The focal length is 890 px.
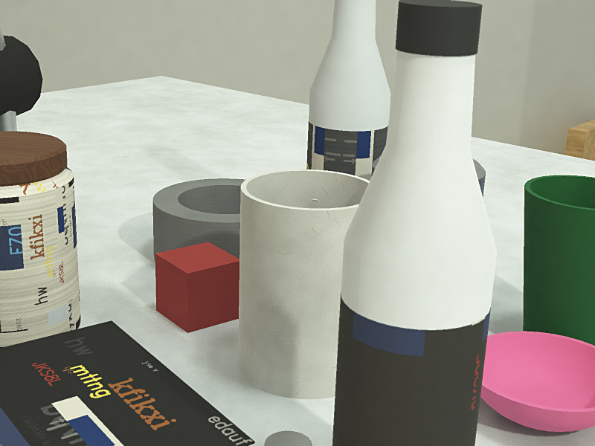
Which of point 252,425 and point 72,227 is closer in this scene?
point 252,425

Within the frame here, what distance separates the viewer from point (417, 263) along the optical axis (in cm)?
32.2

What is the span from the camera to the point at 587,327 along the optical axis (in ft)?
1.777

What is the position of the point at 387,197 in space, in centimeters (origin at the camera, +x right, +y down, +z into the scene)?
(3.4, -1.0, 32.9)

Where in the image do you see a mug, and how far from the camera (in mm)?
[293, 278], 480 mm

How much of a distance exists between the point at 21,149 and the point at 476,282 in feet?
0.999

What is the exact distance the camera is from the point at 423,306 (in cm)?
32.6

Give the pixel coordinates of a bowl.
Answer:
[541, 380]

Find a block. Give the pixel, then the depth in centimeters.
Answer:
(197, 286), 57.1 centimeters

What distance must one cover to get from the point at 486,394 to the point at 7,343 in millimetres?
278

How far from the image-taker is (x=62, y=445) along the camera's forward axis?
1.391 ft

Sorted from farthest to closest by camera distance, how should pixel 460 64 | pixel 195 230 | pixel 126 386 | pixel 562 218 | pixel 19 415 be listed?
pixel 195 230
pixel 562 218
pixel 126 386
pixel 19 415
pixel 460 64

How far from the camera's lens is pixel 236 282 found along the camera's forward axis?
1.936 feet

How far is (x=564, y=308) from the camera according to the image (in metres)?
0.539

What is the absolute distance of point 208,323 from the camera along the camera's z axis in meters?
0.586

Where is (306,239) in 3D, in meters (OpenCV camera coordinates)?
(0.005, 0.009, 0.472)

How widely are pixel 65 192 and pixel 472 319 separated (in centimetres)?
28.5

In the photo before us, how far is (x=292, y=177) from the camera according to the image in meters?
0.539

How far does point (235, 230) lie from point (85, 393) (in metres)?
0.205

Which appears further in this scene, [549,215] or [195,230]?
[195,230]

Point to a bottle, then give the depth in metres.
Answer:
[419,252], 0.322 metres
